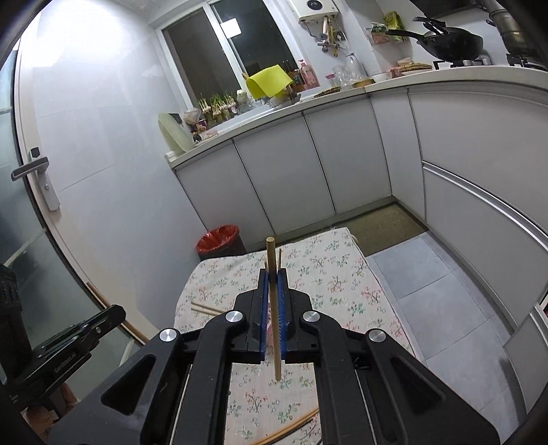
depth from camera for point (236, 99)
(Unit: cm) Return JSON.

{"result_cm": 148.7}

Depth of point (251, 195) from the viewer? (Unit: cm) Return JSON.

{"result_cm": 122.6}

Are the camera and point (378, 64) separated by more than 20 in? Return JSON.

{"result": true}

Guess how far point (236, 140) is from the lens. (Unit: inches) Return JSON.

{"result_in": 42.4}

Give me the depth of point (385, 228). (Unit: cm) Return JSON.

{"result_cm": 111.0}

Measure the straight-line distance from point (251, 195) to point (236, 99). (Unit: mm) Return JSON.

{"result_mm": 901}

